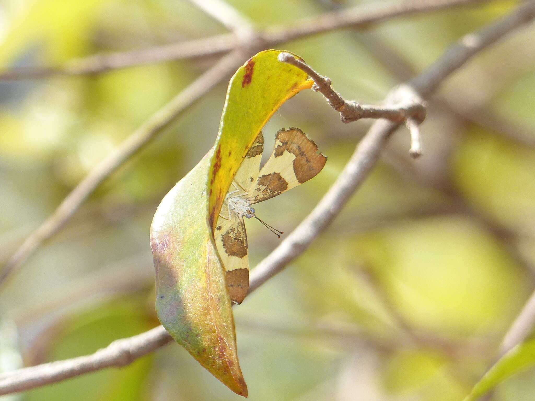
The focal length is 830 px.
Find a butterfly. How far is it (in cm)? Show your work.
Position in the image: (255, 190)
Edge pixels: (227, 288), (297, 129)
Size in the image = sqrt((297 - 227)^2 + (288 - 129)^2) = 174 px
True size: about 2.9 cm
Distance = focal length * true size / size in the image = 830 * 2.9 / 174 = 13.8 cm
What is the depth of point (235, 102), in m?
0.12
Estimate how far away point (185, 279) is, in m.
0.12
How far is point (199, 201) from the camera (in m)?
0.12
